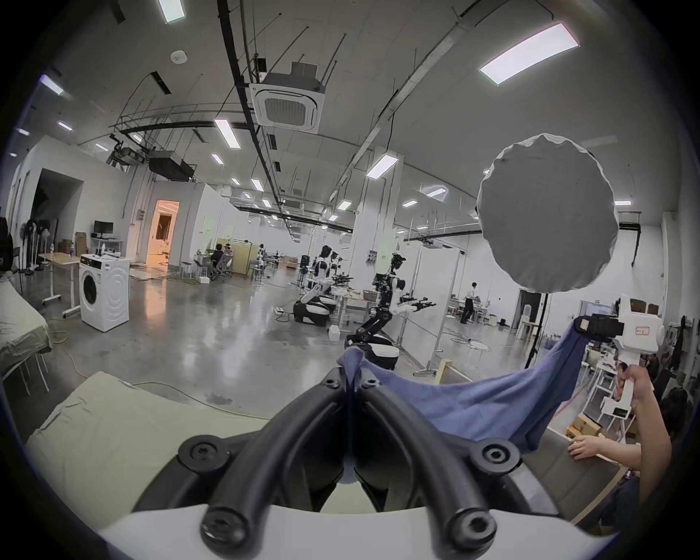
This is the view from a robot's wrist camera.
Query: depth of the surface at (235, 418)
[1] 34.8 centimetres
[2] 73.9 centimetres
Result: 2
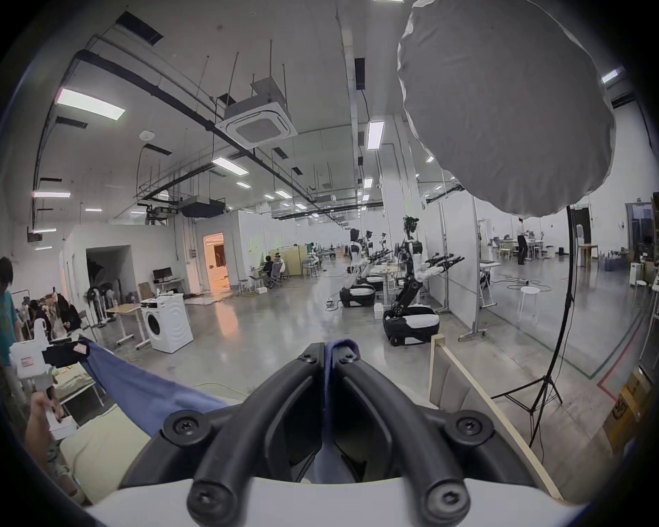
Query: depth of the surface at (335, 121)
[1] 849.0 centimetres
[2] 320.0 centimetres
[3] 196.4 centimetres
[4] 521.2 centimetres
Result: 4
